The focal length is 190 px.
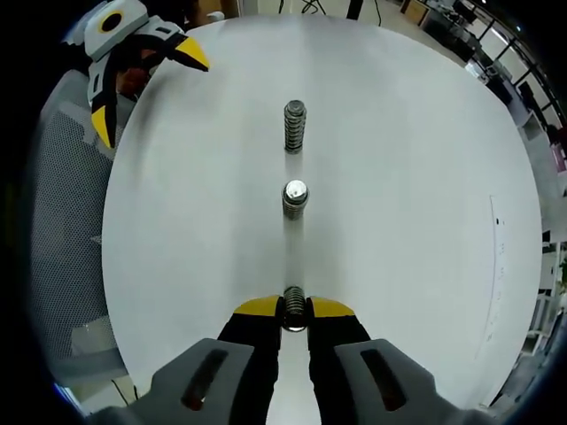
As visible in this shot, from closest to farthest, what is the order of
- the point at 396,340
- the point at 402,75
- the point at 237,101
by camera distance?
1. the point at 396,340
2. the point at 237,101
3. the point at 402,75

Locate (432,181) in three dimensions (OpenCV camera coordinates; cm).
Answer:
(16.2, -4.0, 16.6)

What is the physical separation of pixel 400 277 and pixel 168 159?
0.264 meters

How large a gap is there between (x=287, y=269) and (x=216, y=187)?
9.6 cm

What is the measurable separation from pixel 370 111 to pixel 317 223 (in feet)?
0.485

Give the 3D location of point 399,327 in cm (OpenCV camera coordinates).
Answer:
(10.8, 11.0, 14.0)

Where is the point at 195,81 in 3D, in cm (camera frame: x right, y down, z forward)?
(-13.1, -18.7, 18.6)

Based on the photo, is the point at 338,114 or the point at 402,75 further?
the point at 402,75

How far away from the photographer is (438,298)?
14.4cm

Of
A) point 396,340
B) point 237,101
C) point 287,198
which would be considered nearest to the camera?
point 287,198

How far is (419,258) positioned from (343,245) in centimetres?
8.6

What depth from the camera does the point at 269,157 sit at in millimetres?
166

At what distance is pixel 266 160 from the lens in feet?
0.541

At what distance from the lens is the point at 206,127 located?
171mm

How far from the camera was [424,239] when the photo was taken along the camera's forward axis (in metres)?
0.155

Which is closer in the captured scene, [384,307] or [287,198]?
[287,198]

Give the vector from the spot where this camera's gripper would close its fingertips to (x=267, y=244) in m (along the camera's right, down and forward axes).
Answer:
(-0.022, -0.038, 0.027)

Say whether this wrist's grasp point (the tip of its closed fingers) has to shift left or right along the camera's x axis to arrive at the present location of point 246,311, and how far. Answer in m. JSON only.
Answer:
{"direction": "left", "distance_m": 0.026}

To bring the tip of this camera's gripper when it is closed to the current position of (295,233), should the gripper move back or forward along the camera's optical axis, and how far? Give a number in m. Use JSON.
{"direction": "forward", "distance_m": 0.029}

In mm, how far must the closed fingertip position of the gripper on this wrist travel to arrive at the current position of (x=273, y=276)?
32

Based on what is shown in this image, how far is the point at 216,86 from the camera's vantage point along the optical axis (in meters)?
0.183

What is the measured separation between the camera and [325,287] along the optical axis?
14.7 cm

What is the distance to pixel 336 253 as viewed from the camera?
0.152 metres

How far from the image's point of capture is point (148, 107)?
0.590ft

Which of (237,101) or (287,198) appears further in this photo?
(237,101)

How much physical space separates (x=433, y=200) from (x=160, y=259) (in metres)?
0.290

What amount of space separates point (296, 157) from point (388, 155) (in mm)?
97
